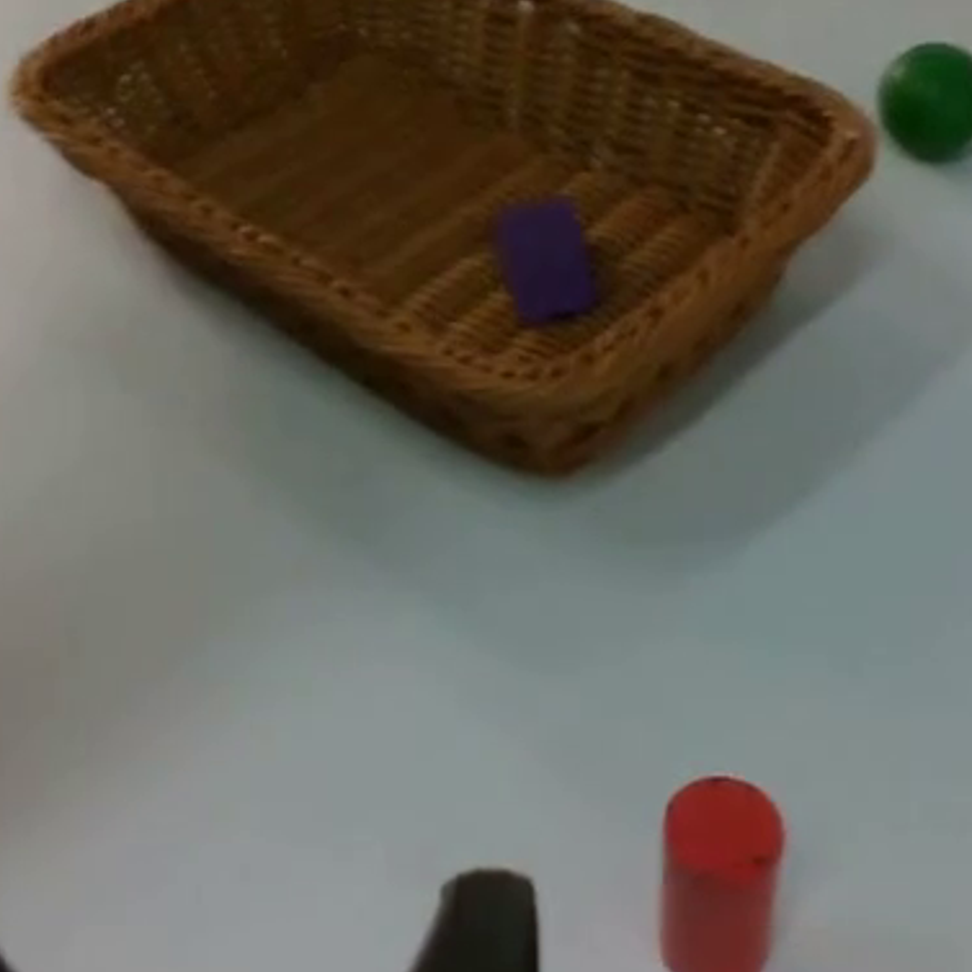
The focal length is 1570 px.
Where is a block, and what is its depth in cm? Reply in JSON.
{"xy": [547, 256], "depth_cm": 57.3}
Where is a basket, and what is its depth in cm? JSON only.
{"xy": [320, 310], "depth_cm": 51.3}
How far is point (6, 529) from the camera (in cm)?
53.2
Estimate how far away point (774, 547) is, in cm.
51.2
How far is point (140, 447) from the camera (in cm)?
55.6
